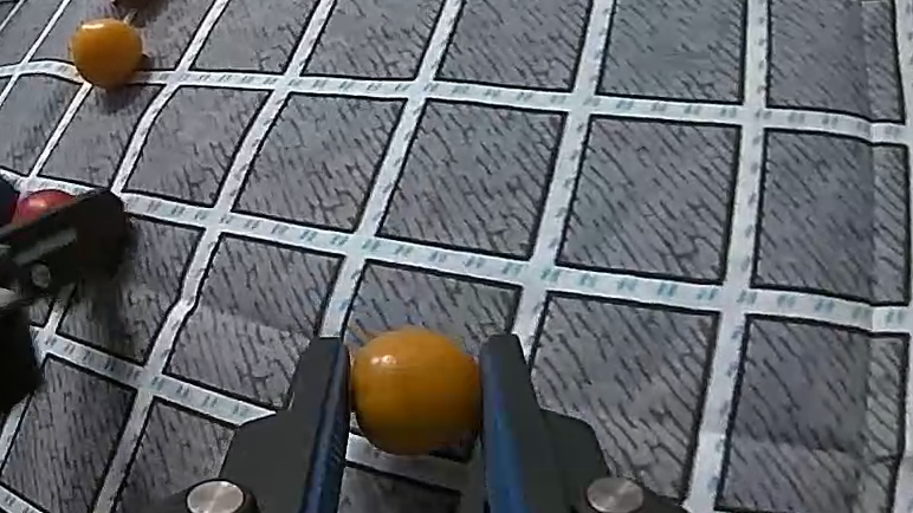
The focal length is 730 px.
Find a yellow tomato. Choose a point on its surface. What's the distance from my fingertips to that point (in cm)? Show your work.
Where the fingertips would meet: at (415, 379), depth ~ 12.9 cm
Yellow tomato: at (414, 390), depth ~ 11.0 cm
Forward = object depth - fingertip depth = 11.0 - 12.9 = -1.9 cm
Right of the fingertips ~ 0.0 cm
Down from the fingertips ~ -0.4 cm
Distance = sqrt(forward**2 + right**2 + down**2) = sqrt((-1.9)**2 + 0.0**2 + (-0.4)**2) = 1.9 cm
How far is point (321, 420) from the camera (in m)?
0.096
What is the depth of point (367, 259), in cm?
15.5
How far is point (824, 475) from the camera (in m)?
0.104
